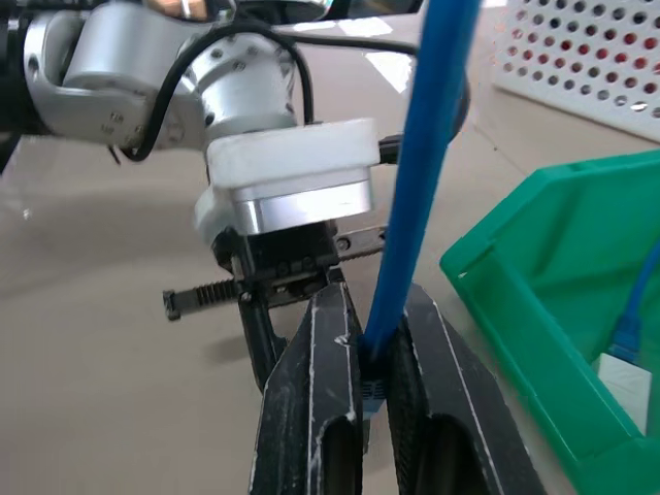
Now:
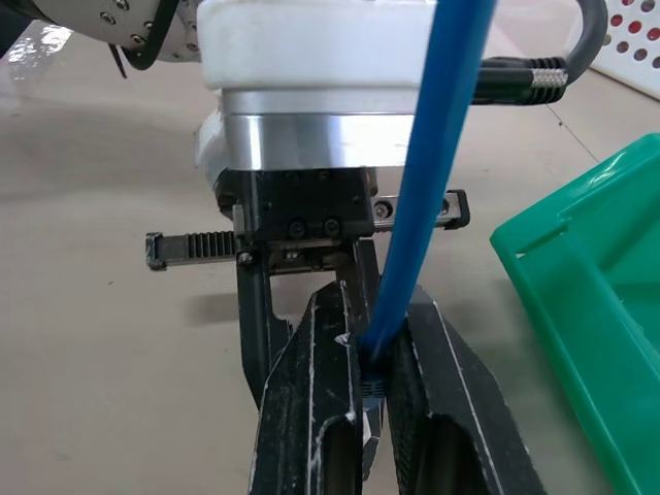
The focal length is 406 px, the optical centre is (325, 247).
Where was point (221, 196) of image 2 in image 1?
[219, 253]
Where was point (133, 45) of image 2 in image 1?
[128, 144]
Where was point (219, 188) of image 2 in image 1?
[217, 247]
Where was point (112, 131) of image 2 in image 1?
[115, 209]
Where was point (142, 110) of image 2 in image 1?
[138, 188]
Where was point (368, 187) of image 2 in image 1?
[330, 229]
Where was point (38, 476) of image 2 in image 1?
out of view
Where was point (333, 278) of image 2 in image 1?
hidden
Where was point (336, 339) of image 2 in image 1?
on the gripper
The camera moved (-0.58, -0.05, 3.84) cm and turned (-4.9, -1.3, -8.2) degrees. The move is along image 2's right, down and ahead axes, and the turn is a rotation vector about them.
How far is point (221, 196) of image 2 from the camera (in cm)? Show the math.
Same point in image 1: (219, 253)
Lens distortion: small
With the camera's turn undone = (219, 253) rotated by (4.9, 1.3, 8.2) degrees = (231, 204)
Disparity in x = 231 - 221 = 10 px
Pixels from centre = 231 - 325 = -94 px
Depth = (focal length * move right - pixels from centre * move ahead) / disparity = (406 * (-0.58) - (-94) * 3.84) / 10 = (-235.48 - (-360.96)) / 10 = 125.48 / 10 = 12.5 cm
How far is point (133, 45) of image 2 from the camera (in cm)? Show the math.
Same point in image 1: (128, 144)
Lens distortion: small
With the camera's turn undone = (128, 144) rotated by (4.9, 1.3, 8.2) degrees = (153, 80)
Disparity in y = 80 - 45 = 35 px
Pixels from centre = 80 - 247 = -167 px
Depth = (focal length * move down - pixels from centre * move ahead) / disparity = (406 * (-0.05) - (-167) * 3.84) / 35 = (-20.3 - (-641.28)) / 35 = 620.98 / 35 = 17.7 cm
